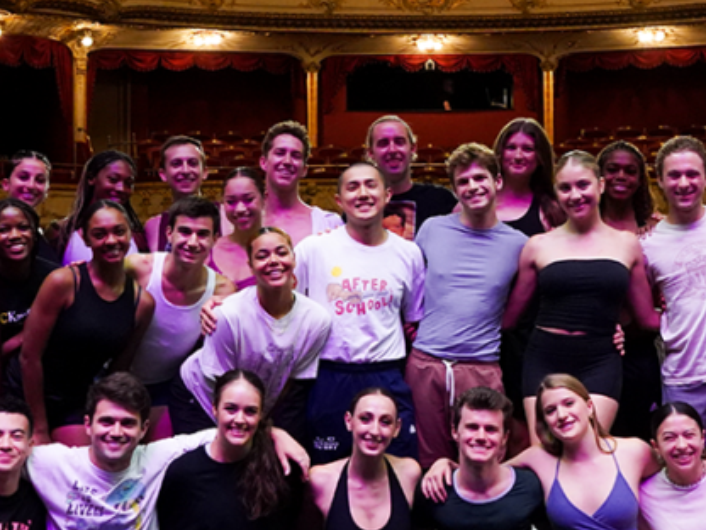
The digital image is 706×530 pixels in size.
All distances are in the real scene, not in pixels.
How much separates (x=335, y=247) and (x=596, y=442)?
3.50 feet

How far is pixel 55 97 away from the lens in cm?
1907

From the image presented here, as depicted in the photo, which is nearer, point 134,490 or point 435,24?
point 134,490

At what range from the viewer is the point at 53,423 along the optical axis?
401 centimetres

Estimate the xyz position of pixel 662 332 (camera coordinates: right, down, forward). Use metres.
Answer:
(1.02, 0.22, 3.96)

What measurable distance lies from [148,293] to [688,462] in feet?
5.85

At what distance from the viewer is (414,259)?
13.3 ft

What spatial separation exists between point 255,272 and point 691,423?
1.39 metres

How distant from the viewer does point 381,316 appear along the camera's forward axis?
3.96 metres

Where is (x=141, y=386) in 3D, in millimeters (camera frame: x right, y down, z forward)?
(-609, 352, 3601)

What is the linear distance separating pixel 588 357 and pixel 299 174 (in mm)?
1350

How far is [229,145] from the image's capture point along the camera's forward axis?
18.0 m

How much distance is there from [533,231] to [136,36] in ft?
48.1

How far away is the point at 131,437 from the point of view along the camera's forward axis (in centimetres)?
352

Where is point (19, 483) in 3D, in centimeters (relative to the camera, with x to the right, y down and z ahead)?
(-95, 63, 358)

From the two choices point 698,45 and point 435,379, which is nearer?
point 435,379

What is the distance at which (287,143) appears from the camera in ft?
14.6

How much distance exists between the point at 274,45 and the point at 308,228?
1414cm

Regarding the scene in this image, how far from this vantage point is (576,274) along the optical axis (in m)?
3.82

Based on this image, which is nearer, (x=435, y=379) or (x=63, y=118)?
(x=435, y=379)

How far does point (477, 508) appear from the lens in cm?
357
